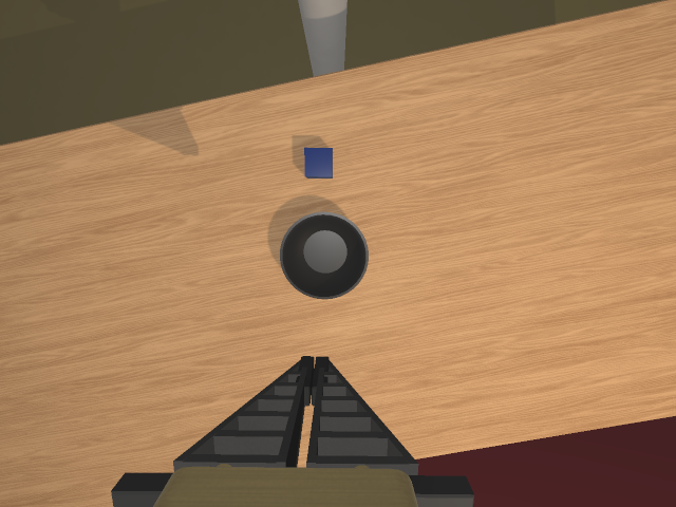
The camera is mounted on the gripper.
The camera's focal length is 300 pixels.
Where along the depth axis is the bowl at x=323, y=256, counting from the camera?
36.9 centimetres

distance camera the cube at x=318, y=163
32.3 centimetres

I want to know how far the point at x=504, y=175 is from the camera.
35.5 centimetres

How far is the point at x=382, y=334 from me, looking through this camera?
39.2 centimetres

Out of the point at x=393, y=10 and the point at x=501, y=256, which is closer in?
the point at x=501, y=256

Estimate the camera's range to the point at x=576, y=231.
36.7 centimetres

